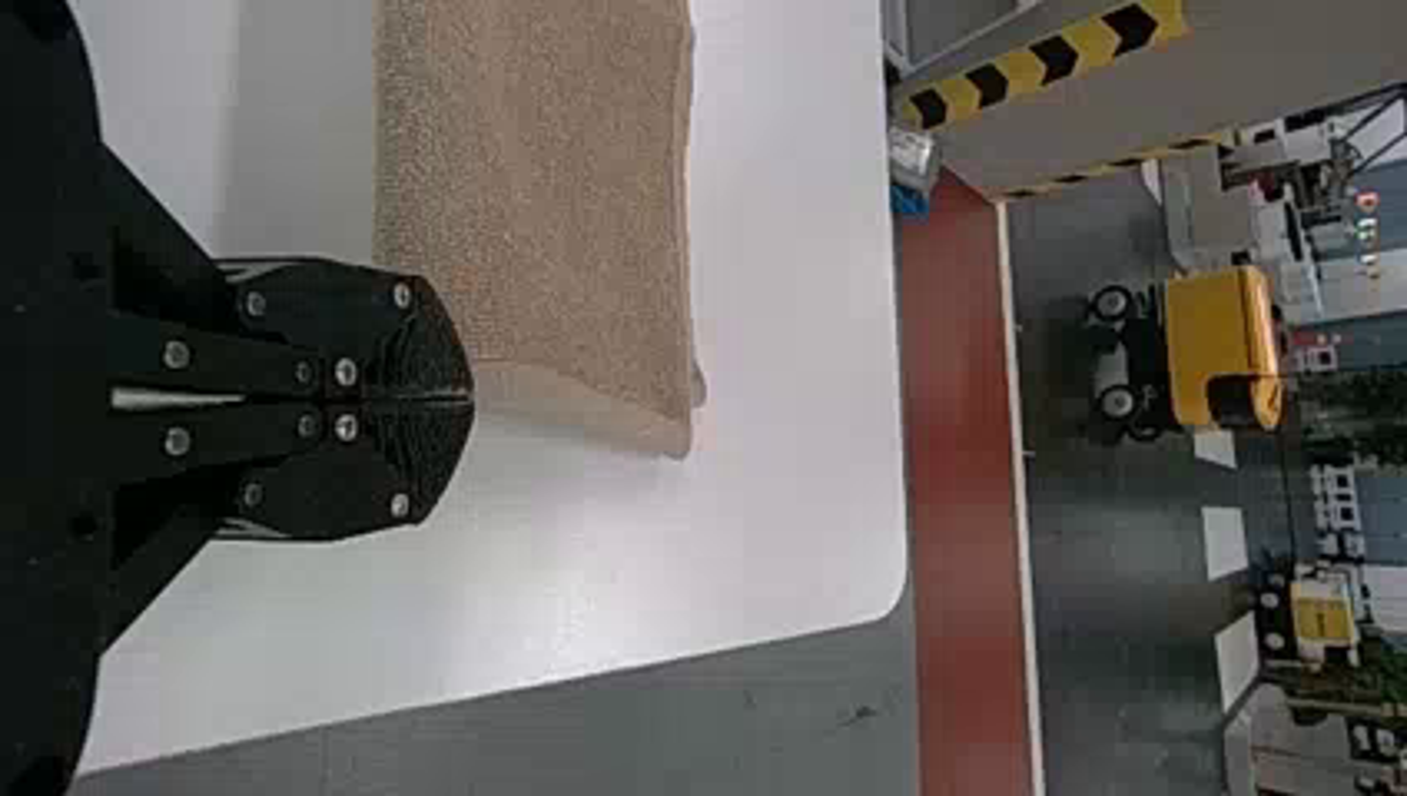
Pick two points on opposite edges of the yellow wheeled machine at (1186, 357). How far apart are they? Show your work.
True size ≈ 71.4 cm
Endpoints: (1180, 281), (1192, 427)
Apparent size = √((1192 - 1180)² + (427 - 281)²) = 146 px
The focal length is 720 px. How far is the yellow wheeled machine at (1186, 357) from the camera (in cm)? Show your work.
Depth = focal length × true size / apparent size = 720 × 71.4 / 146 = 352.1 cm
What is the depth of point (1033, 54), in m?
2.022
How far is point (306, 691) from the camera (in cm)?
21.1
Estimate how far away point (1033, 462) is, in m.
3.007
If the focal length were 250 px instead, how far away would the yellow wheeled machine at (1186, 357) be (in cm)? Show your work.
Depth = focal length × true size / apparent size = 250 × 71.4 / 146 = 122.3 cm
